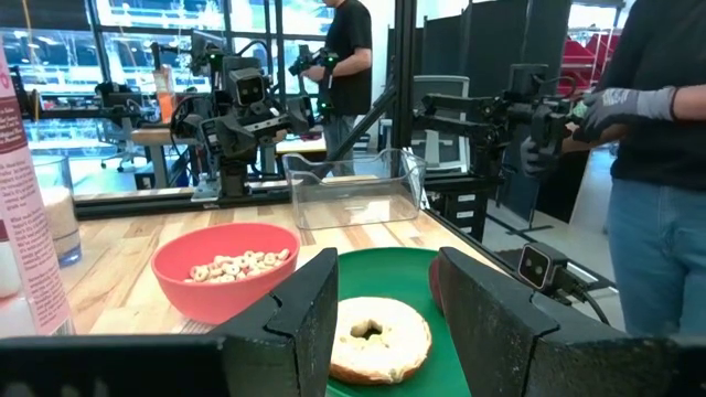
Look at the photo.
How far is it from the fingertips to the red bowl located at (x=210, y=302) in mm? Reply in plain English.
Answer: Approximately 271 mm.
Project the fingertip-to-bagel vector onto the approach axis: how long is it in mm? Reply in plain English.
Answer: Approx. 165 mm.
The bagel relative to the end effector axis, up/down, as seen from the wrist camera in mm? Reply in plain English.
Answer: Shift 167 mm down to line up.
